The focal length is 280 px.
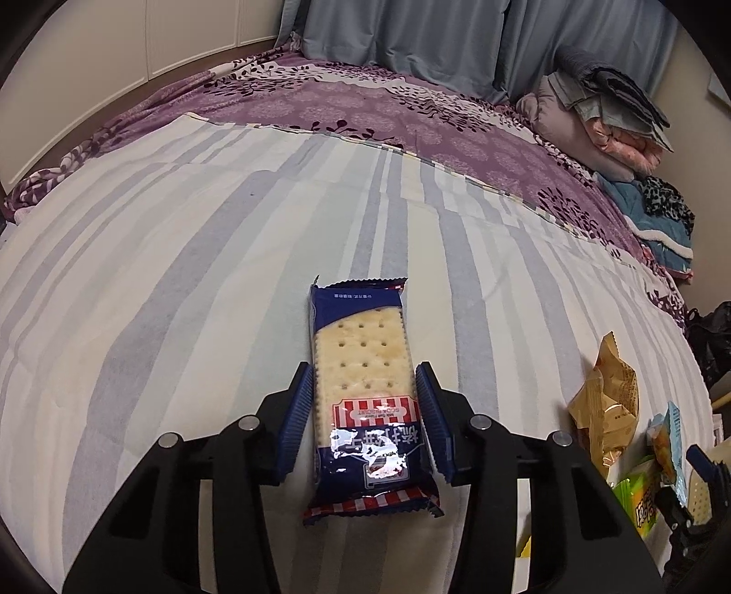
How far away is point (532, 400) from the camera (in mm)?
143

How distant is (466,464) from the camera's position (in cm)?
6.2

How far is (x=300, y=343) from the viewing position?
0.143m

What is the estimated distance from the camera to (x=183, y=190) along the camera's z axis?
0.214m

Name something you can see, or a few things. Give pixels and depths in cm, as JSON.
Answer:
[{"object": "soda biscuit pack", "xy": [365, 402], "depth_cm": 10.5}]

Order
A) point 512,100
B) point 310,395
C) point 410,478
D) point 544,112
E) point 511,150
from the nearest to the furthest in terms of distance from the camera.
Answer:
point 410,478 < point 310,395 < point 511,150 < point 544,112 < point 512,100

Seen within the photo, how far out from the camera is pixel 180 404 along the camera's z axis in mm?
106

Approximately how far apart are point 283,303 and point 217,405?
0.069 metres

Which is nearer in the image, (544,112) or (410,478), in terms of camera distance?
(410,478)

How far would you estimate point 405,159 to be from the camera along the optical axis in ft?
1.387

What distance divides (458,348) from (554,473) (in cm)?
11.2

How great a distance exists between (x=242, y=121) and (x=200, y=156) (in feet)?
0.609

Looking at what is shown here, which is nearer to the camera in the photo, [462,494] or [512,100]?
[462,494]

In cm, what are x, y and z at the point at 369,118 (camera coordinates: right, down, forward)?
(1.6, -39.8, 52.5)

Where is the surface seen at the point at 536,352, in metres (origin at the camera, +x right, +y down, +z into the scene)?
(0.121, 0.036, 0.167)

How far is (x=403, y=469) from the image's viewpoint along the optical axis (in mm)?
87

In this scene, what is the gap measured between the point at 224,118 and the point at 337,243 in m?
0.469

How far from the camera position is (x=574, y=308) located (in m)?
0.209
